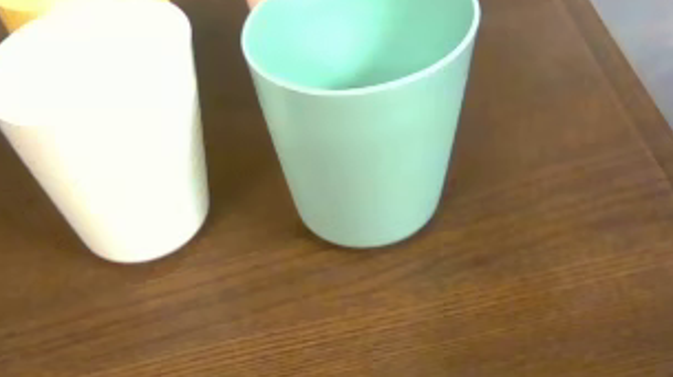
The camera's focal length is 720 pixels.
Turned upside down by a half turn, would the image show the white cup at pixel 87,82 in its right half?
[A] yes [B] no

A

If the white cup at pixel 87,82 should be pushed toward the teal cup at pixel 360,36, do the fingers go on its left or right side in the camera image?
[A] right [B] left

B

